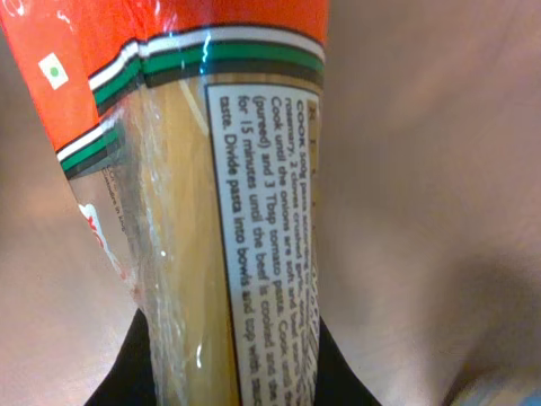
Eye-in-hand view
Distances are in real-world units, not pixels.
How far is the spot at (448, 230) from the spot at (333, 23)? Reply in plain English.
Answer:
The 3D distance between the spot at (448, 230) and the spot at (333, 23) comes to 5.5 inches.
What distance separates the spot at (426, 238) from the spot at (82, 359)? Reply in plain English.
Answer:
The segment joining the spot at (426, 238) and the spot at (82, 359) has a length of 8.4 inches.
Tell me the distance between the camera and the spot at (426, 238). Reply in plain English.
Answer:
The estimated depth of the spot at (426, 238) from the camera is 8.5 inches.
